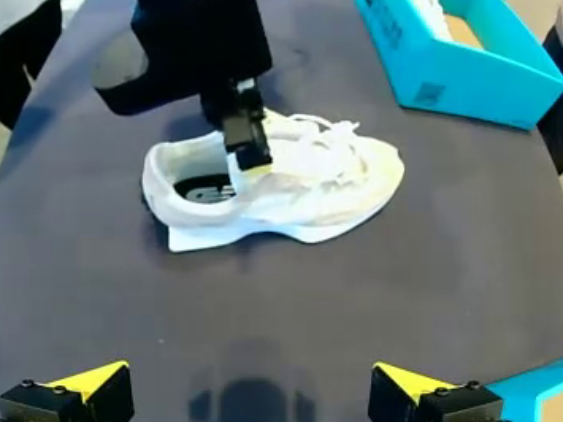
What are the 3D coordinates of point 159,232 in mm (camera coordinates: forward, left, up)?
(369, 141, -23)

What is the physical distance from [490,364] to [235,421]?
315mm

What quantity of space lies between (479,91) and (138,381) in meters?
0.608

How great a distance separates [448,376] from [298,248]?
0.770ft

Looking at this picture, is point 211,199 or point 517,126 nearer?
point 211,199

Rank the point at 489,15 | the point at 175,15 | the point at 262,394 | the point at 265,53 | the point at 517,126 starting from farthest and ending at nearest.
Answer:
the point at 489,15
the point at 517,126
the point at 262,394
the point at 265,53
the point at 175,15

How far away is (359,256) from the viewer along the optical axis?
374 millimetres

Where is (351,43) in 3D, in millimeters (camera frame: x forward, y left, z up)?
(548, -131, 306)

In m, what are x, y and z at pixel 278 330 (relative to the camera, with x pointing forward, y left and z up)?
(0.332, 0.002, -0.124)

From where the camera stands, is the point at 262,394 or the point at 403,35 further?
the point at 403,35

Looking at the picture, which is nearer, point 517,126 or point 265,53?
point 265,53

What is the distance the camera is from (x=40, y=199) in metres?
0.378

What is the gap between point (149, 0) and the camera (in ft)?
0.440

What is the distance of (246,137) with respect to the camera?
18.5cm

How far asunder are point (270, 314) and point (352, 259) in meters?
0.112

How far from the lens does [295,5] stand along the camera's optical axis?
1.963 feet

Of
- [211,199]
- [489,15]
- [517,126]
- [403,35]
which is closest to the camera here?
[211,199]

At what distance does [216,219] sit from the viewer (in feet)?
1.004

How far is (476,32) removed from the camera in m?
0.619

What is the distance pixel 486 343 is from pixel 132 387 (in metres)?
0.420

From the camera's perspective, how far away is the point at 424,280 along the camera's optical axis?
36.7 cm

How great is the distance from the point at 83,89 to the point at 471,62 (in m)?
0.604

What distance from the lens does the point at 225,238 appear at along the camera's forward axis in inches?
14.21
